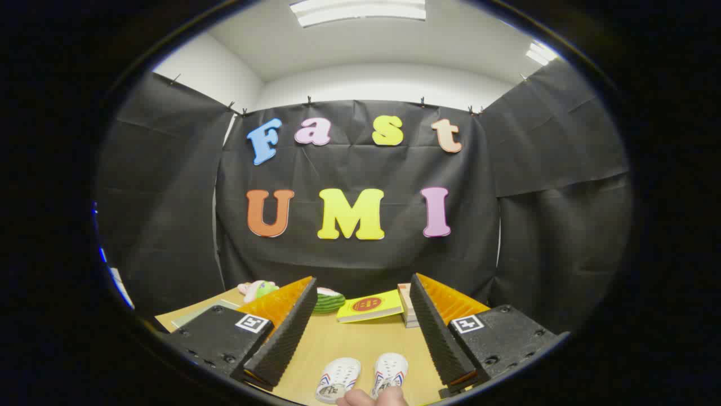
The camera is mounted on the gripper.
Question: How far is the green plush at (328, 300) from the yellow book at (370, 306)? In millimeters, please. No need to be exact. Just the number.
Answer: 172

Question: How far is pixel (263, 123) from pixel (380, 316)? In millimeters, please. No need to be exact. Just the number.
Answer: 1426

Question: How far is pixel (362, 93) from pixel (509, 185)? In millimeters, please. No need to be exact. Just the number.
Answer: 1168

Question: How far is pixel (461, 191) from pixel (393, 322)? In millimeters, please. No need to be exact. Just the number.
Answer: 821

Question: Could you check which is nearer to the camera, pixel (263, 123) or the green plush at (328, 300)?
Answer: green plush at (328, 300)

